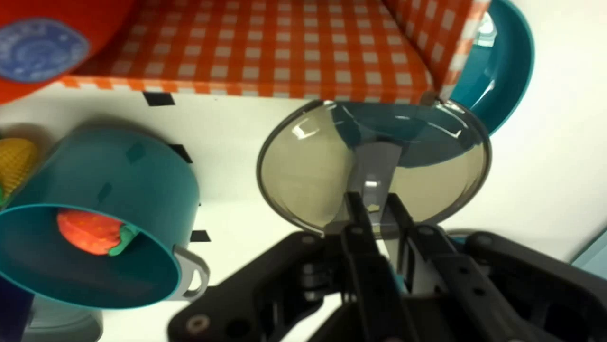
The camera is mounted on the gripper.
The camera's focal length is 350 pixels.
Say how far point (x=275, y=60) is from point (x=91, y=268). Use millimeters. Answer in a sentence.
Answer:
I'd say 229 mm.
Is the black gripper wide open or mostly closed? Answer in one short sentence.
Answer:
The gripper is mostly closed, with its fingers close together.
Give me the range from the camera to point (x=467, y=190). Use millimeters. Answer in a sentence.
Answer:
I'd say 166 mm.
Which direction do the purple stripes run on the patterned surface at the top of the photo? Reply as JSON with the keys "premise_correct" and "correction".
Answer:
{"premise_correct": false, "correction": "The surface has an orange and white checked pattern, not purple stripes."}
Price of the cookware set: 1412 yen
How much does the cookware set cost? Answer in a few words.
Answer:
1412 yen
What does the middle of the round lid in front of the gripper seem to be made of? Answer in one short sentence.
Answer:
It seems to be made of clear or lightly tinted glass.
